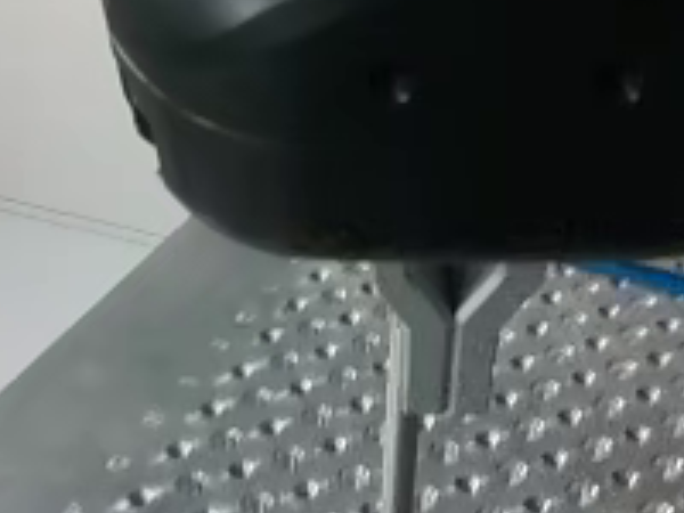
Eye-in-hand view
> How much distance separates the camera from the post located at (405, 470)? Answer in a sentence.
The range from the camera to the post located at (405, 470) is 24.5 cm.
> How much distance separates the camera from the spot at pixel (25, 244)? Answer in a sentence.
The range from the camera to the spot at pixel (25, 244) is 167.8 cm.
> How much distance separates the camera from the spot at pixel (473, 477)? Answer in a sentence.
The range from the camera to the spot at pixel (473, 477) is 28.9 cm.
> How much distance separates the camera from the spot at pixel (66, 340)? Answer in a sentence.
The range from the camera to the spot at pixel (66, 340) is 33.8 cm.
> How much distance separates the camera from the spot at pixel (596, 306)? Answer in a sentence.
The range from the camera to the spot at pixel (596, 306) is 36.1 cm.
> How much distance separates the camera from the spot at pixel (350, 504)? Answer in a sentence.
The range from the camera to the spot at pixel (350, 504) is 27.8 cm.
